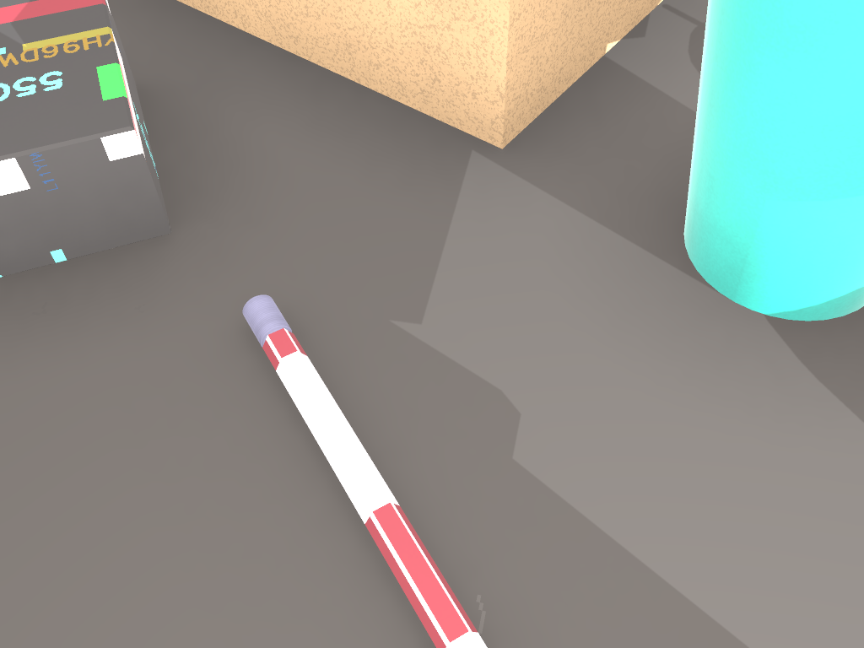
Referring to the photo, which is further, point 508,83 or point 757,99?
point 508,83

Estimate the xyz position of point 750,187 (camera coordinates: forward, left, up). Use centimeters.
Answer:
(19.1, -7.1, 3.0)

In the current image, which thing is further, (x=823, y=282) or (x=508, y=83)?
(x=508, y=83)

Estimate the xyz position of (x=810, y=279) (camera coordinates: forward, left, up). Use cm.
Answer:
(20.3, -8.9, 1.0)

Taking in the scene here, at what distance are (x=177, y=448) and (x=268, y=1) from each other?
0.162 m

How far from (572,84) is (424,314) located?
0.356 ft

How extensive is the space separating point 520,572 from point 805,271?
0.097 metres

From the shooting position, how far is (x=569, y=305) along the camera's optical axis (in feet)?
0.732

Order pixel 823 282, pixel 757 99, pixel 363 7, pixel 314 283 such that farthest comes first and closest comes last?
pixel 363 7 → pixel 314 283 → pixel 823 282 → pixel 757 99

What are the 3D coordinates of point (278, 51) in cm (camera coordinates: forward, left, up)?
(29.9, 5.3, 9.5)

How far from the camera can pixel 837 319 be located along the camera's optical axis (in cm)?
21.8

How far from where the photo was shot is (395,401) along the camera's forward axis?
205 mm

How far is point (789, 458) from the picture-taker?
19.3 centimetres

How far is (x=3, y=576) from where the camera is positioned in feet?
0.590

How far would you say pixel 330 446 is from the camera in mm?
190

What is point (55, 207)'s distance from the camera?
0.731ft

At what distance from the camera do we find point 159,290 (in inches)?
9.04

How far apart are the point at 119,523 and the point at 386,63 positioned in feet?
0.522

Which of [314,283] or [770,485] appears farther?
[314,283]

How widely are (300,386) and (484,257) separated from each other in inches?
2.58

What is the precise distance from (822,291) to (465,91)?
115 mm

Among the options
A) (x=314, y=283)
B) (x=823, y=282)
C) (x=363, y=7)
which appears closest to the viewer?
(x=823, y=282)

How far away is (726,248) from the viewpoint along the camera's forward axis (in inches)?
8.33
